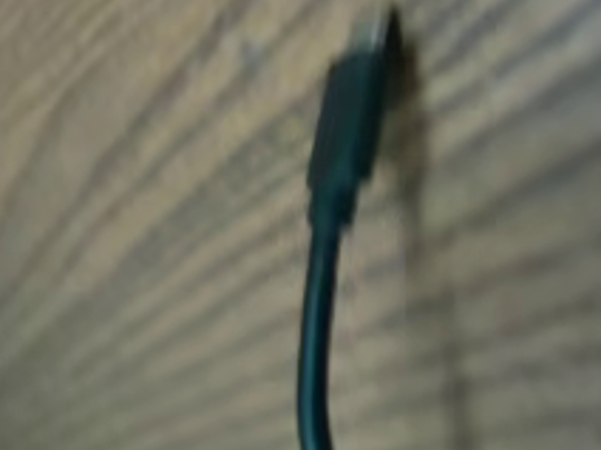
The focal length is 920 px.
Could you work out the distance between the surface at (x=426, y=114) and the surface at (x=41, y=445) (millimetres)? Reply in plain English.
The surface at (x=426, y=114) and the surface at (x=41, y=445) sit about 181 millimetres from each other.
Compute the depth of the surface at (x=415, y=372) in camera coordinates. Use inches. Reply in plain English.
Measured from the camera, the surface at (x=415, y=372) is 6.3 inches away.
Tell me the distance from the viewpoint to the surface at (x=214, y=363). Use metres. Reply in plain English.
The camera sees the surface at (x=214, y=363) at a depth of 0.199 metres.
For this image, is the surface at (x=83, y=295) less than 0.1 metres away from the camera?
no
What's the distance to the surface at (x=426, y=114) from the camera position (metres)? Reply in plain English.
Looking through the camera, the surface at (x=426, y=114) is about 0.145 metres away.
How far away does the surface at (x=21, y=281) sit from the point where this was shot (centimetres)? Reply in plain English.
Relative to the camera, the surface at (x=21, y=281) sits at a depth of 25.4 centimetres.
